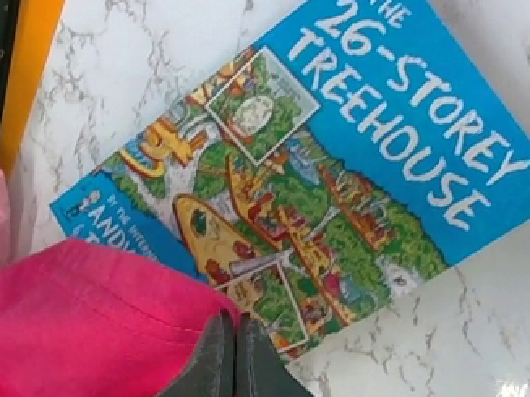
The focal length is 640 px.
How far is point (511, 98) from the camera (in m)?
0.271
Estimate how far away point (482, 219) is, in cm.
25.0
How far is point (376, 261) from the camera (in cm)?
26.4
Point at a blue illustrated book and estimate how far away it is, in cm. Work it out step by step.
Position in the image: (347, 161)
Opposite edges: (214, 75), (388, 301)
Size in pixels = sqrt((388 - 214)^2 + (301 - 75)^2) = 285 px
Real size: about 12.7 cm
Distance from the camera = focal length * real size / size in pixels = 640 * 12.7 / 285 = 28.5 cm
